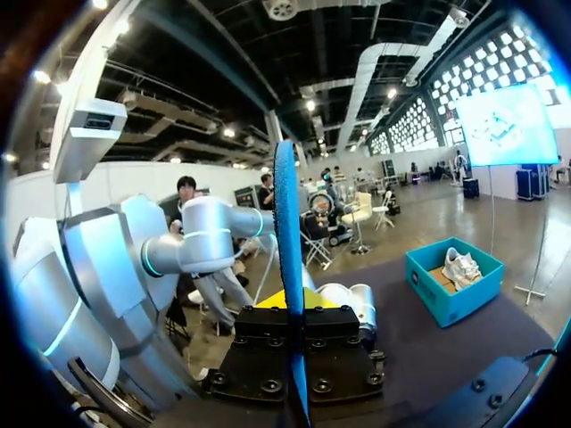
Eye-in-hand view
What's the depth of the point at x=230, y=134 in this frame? Roughly 541.2 centimeters from the viewpoint.
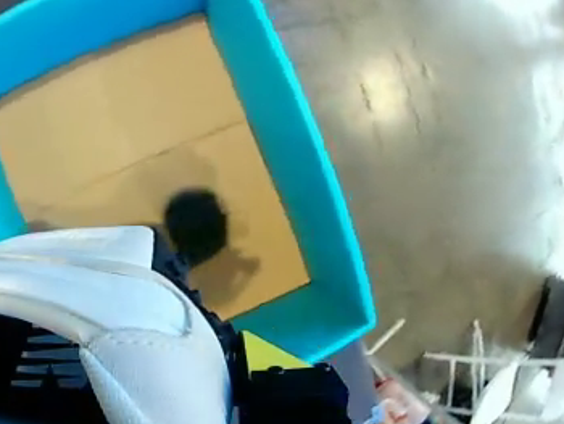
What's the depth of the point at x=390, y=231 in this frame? Roughly 145.8 centimeters from the viewpoint.
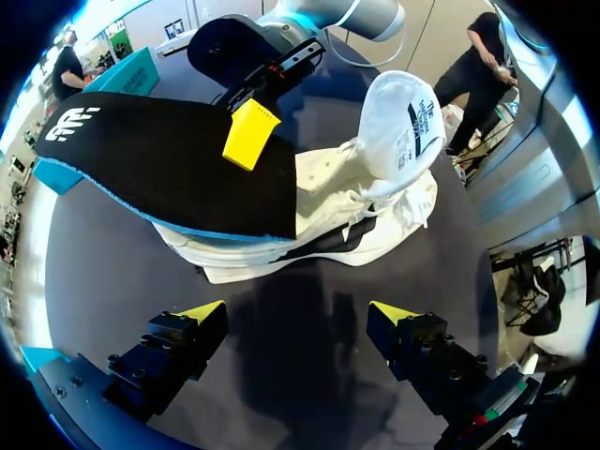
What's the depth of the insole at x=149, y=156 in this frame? Roughly 7.0 centimeters from the viewpoint.
